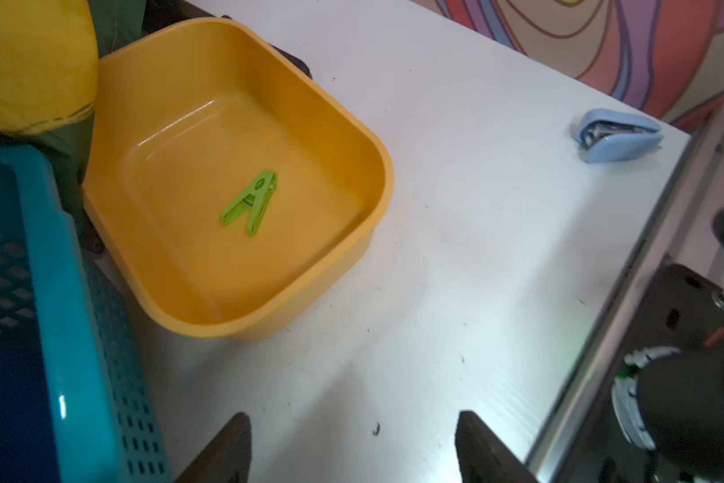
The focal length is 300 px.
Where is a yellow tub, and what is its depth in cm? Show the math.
Position in the image: (382, 157)
Edges: (124, 280), (305, 74)
Size in pixels = √((305 - 124)² + (280 - 74)²) = 274 px
Actual size ≈ 17.4 cm
Depth = focal length × actual size / size in pixels = 300 × 17.4 / 274 = 19.1 cm
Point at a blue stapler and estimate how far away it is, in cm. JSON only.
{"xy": [618, 134], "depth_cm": 25.2}
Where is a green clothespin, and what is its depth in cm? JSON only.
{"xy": [250, 204], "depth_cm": 24.5}
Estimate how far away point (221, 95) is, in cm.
29.4
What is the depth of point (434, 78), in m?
0.32
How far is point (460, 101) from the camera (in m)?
0.31
